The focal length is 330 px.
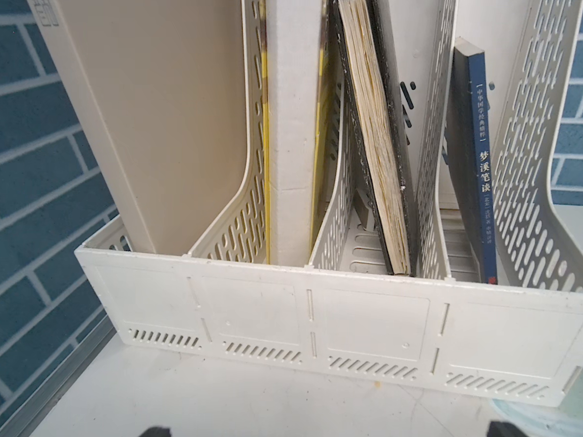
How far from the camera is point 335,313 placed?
20.6 cm

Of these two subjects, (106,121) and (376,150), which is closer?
(106,121)

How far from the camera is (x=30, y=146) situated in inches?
11.82

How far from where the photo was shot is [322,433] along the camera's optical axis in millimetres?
201

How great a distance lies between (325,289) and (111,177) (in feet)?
0.460

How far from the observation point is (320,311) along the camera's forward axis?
209mm

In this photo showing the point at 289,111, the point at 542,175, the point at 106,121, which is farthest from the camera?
the point at 542,175

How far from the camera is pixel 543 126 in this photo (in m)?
0.254

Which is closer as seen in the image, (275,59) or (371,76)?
(275,59)

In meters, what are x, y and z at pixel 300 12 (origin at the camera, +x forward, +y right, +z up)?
(0.189, 0.006, 0.105)

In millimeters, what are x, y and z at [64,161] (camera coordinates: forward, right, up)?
(328, -202, 47)

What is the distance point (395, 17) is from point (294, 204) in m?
0.228

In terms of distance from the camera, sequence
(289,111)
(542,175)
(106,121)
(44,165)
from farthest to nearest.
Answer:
1. (44,165)
2. (542,175)
3. (289,111)
4. (106,121)

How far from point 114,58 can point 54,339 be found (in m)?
0.255

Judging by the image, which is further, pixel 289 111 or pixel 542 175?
pixel 542 175

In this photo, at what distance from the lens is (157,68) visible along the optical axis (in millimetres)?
226

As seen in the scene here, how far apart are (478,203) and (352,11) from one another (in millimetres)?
148

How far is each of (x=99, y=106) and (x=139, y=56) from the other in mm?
43

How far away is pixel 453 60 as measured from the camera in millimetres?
234

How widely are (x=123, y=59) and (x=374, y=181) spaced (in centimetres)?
18.3

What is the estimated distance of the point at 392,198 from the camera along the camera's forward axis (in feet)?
0.886

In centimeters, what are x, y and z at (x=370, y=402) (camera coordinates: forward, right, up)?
(21.3, 5.5, -11.8)

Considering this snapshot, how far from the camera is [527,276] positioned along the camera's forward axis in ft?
0.817
